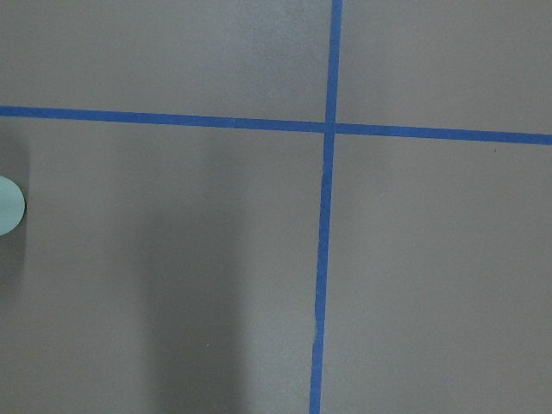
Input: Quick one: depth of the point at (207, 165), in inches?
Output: Around 15.2 inches.
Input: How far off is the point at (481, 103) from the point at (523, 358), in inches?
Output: Around 9.8 inches.
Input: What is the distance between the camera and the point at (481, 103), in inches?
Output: Around 15.2 inches.
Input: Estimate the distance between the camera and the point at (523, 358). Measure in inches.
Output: Around 14.9 inches.
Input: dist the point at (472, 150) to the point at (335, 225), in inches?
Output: Around 6.0 inches.
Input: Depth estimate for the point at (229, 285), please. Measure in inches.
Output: Around 15.0 inches.
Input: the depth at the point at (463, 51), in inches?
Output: Around 15.3 inches.
